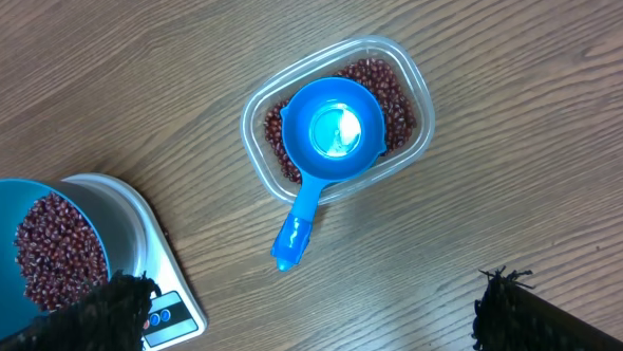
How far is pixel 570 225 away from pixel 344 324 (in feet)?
0.852

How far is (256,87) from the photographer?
36.5cm

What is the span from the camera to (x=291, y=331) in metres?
0.397

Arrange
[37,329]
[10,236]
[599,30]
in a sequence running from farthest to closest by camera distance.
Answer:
[10,236] > [599,30] > [37,329]

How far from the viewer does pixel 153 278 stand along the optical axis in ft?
1.263

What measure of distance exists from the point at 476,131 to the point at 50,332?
0.362m

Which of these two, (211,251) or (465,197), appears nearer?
(465,197)

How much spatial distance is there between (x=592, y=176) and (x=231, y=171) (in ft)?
1.226

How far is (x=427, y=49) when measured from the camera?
33.9 cm

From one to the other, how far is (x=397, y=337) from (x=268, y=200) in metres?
0.210

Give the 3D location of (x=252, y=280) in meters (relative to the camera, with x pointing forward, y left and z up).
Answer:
(0.394, 0.067, -0.120)

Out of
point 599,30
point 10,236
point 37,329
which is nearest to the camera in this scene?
point 37,329

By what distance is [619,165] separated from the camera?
0.331 metres

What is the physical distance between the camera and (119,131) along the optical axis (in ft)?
1.283

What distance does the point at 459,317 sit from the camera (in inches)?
14.59

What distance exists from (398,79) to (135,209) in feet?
0.994

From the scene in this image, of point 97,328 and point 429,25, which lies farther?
point 429,25

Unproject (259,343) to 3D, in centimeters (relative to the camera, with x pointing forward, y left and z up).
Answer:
(40.4, 6.1, -19.6)

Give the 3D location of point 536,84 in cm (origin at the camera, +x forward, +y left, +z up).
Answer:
(33.1, -22.4, 9.1)

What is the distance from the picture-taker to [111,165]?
39.8 centimetres

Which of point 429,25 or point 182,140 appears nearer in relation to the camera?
point 429,25

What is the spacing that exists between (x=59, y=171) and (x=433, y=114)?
0.421 m

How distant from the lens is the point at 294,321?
0.395 meters
